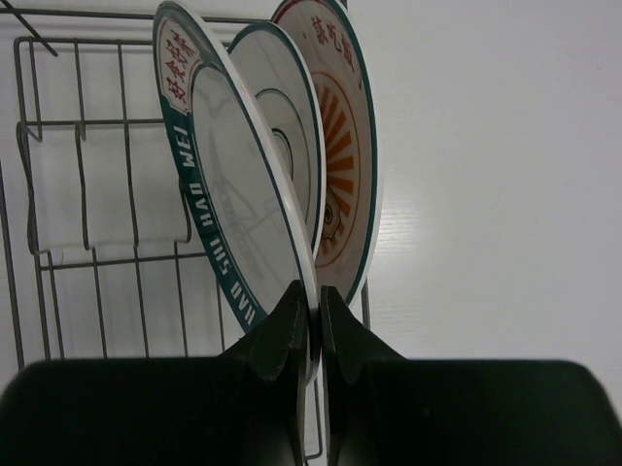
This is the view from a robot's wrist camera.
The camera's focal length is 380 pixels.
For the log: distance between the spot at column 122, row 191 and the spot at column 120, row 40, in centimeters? About 12.4 cm, straight-line.
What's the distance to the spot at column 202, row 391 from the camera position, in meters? It's roughly 0.034 m from the lens.
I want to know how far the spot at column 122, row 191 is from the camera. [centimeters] It's about 31.6 cm away.
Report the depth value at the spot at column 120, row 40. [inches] 12.2 in.
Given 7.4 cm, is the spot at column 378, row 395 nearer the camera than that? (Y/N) Y
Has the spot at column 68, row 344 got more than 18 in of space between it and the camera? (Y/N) N
